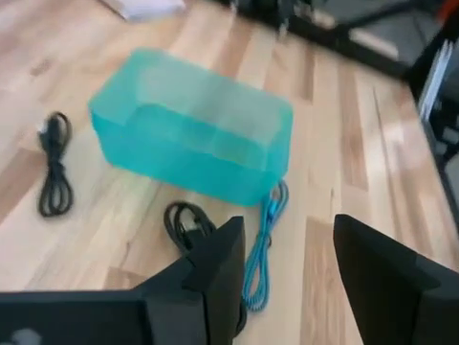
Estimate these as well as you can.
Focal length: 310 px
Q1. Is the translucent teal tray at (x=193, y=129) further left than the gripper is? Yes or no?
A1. Yes.

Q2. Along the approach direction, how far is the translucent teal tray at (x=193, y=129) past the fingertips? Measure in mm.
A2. 278 mm.

